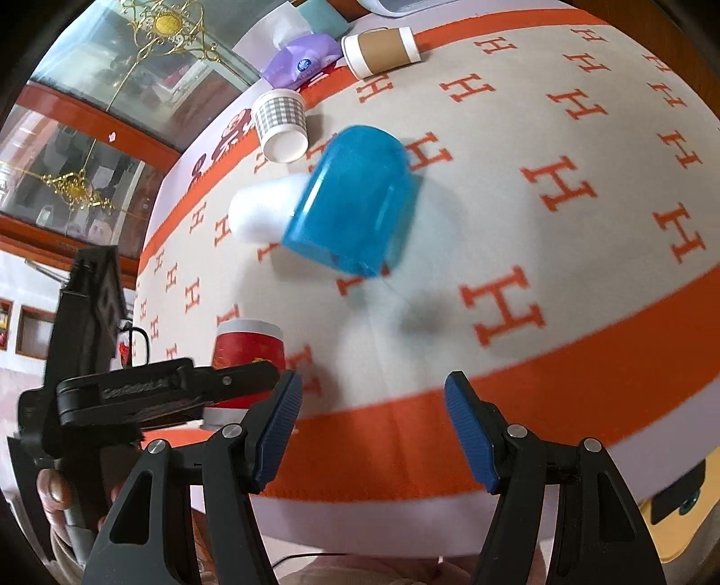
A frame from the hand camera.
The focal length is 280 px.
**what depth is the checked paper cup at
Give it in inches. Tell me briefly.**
It's about 10.1 inches away.

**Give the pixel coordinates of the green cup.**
I can't tell, because I don't see any green cup.

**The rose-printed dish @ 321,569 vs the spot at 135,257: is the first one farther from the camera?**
I can't tell, because I don't see any rose-printed dish.

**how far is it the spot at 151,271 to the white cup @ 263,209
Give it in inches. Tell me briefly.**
Somewhere around 19.8 inches.

